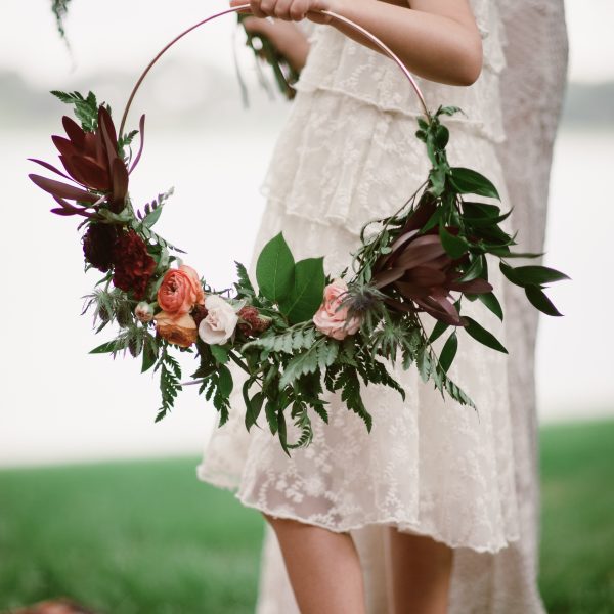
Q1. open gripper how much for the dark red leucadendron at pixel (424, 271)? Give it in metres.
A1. 0.10 metres

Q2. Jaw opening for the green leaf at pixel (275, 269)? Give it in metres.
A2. 0.04 metres

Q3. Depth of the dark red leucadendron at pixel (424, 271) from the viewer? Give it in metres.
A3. 1.21 metres

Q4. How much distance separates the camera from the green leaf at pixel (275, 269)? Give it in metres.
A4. 1.27 metres

